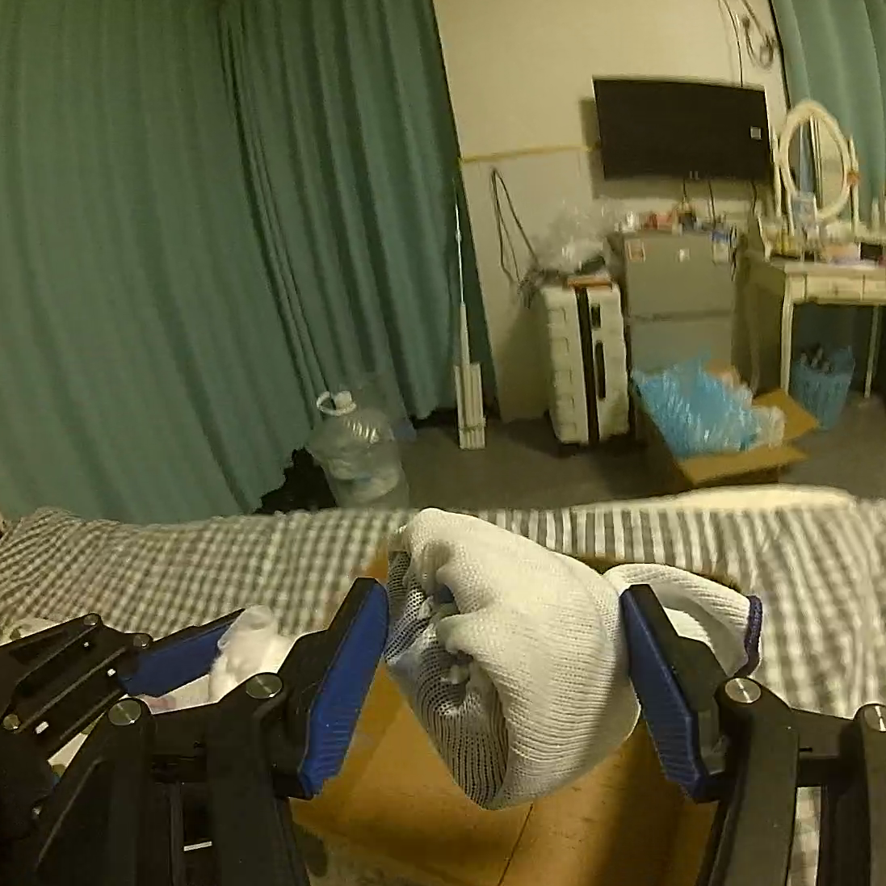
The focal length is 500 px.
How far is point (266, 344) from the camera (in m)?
1.89
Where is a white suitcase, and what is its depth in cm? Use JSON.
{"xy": [582, 318], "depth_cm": 159.5}
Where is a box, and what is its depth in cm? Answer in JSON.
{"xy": [762, 463], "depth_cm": 130.1}
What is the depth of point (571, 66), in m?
1.48
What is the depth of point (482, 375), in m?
2.15
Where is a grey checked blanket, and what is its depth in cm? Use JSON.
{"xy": [869, 591], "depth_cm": 31.3}
